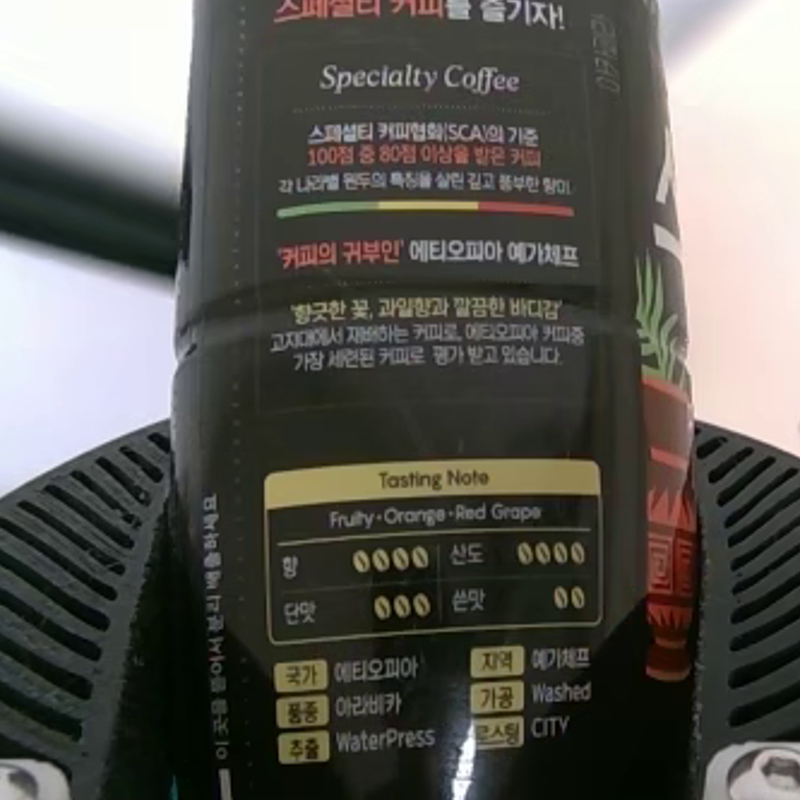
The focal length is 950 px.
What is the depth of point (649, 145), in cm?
10.0
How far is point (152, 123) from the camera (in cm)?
54.0
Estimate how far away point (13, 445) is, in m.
0.910
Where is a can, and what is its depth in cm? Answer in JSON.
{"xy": [436, 505], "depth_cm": 8.6}
